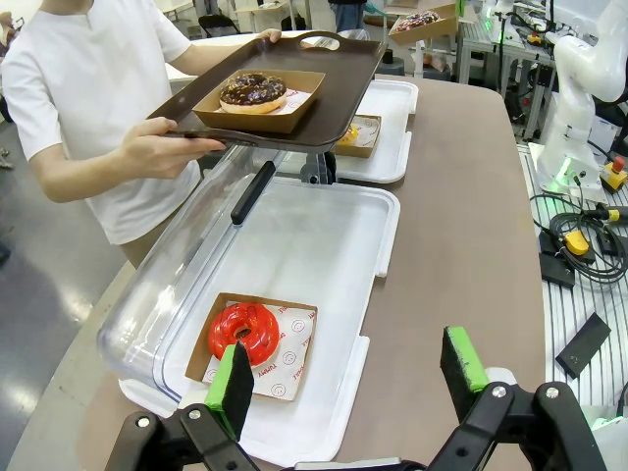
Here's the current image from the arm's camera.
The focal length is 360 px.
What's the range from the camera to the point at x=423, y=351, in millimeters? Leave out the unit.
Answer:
432
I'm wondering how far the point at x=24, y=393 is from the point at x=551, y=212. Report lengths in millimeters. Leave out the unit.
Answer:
2230
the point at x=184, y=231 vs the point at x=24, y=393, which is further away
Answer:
point at x=24, y=393
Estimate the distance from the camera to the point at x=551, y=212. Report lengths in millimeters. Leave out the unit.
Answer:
771
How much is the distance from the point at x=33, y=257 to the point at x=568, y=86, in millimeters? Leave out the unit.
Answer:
2749
